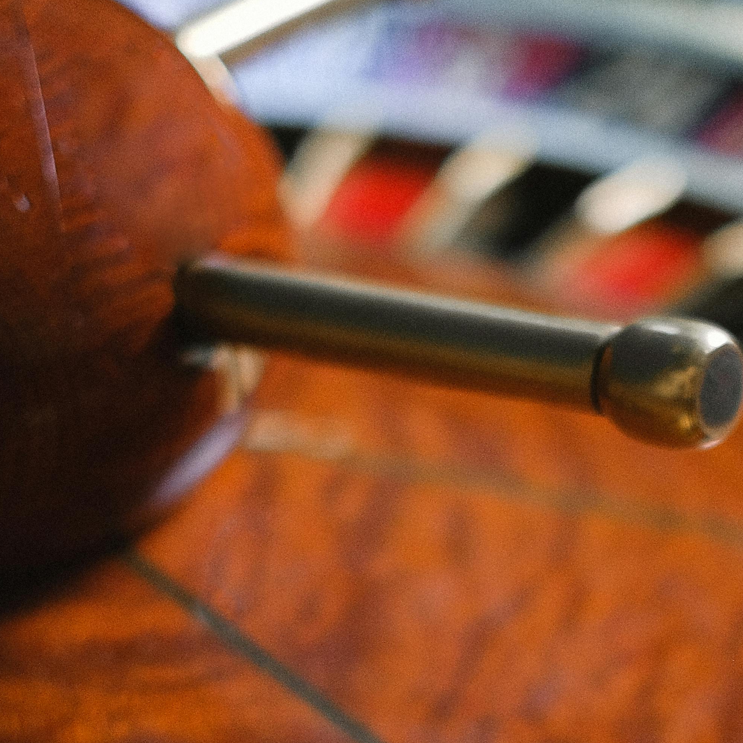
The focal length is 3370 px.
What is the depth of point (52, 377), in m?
0.272
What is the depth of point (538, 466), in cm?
32.4
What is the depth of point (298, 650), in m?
0.289
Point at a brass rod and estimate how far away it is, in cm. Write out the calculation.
Position in the image: (479, 343)
Opposite edges: (176, 288), (740, 394)
Span in the image = √((740 − 176)² + (394 − 288)²) = 574 px
True span ≈ 4.3 cm
Depth = focal length × true span / span in the image = 3370 × 4.3 / 574 = 25.2 cm
